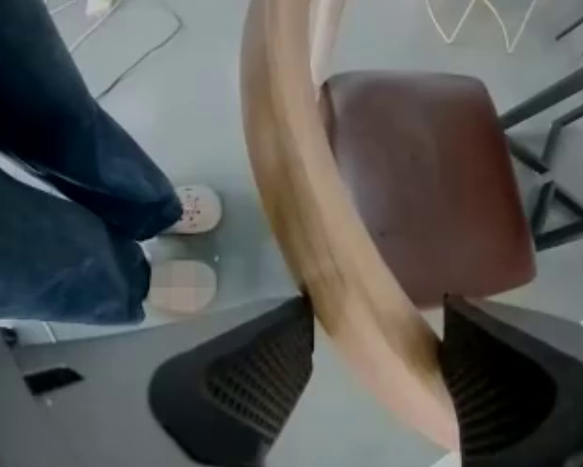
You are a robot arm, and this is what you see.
### Taking depth into account, what's the distance between point (477, 342) and the backrest at (294, 146)?
9.4 centimeters

### Work out whether the backrest at (294, 146) or point (199, 73) is the more distant one.
Point (199, 73)

### Need to know the nearer one: point (204, 174) or point (477, 342).
Point (477, 342)

